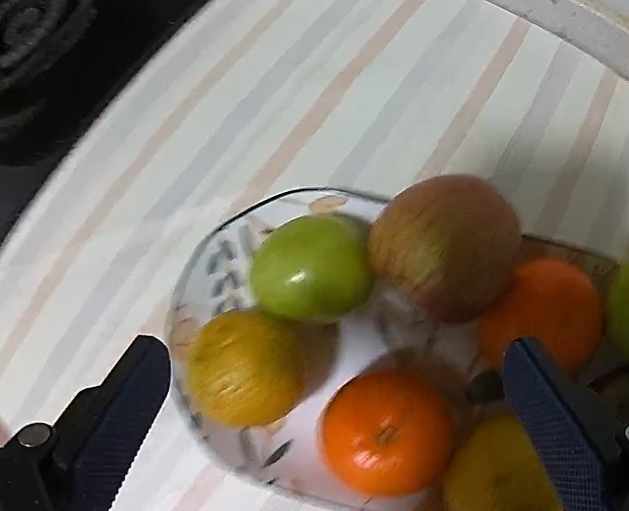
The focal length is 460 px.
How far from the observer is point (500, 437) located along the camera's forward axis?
171 mm

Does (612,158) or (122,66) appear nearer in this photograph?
(612,158)

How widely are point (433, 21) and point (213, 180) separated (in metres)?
0.20

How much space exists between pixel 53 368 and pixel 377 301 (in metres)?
0.21

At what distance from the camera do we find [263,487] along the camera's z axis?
9.12 inches

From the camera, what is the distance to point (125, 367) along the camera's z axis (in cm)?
9.5

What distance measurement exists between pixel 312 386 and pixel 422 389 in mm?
66

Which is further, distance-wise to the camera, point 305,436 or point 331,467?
point 305,436

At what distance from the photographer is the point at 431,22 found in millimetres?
296

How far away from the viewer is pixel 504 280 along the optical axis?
18.2 centimetres

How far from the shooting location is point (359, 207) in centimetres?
24.0

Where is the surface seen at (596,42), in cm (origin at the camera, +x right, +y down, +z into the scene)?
(20.6, -15.1, 25.9)

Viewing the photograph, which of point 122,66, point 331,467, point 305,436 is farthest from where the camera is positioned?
point 122,66

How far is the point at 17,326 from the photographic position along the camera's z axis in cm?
27.3

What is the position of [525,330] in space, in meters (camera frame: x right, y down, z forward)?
(0.092, 0.035, 0.185)

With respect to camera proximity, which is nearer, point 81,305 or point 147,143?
point 81,305

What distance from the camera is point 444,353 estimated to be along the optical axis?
233 millimetres

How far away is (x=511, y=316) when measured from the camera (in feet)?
0.62

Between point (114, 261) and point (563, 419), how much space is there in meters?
0.27

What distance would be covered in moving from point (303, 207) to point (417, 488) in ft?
0.51

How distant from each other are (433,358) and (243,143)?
17.6cm

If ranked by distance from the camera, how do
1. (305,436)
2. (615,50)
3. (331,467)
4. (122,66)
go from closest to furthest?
(331,467)
(305,436)
(615,50)
(122,66)

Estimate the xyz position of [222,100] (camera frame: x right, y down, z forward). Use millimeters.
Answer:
(-64, -106, 298)
